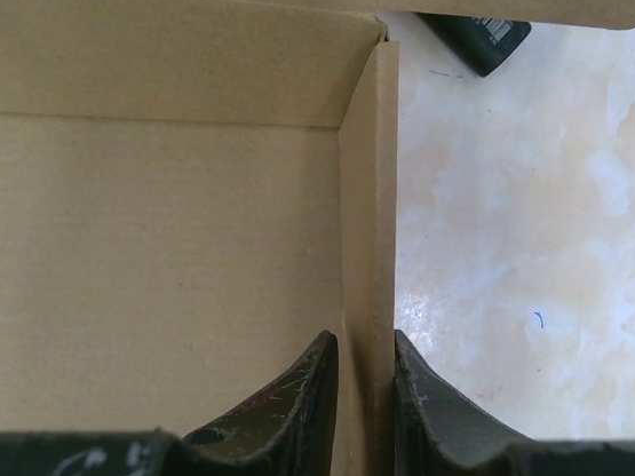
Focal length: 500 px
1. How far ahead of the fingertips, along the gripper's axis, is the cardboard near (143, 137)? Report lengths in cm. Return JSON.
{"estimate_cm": 5.7}
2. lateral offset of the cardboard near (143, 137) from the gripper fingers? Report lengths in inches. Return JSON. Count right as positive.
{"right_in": -2.8}
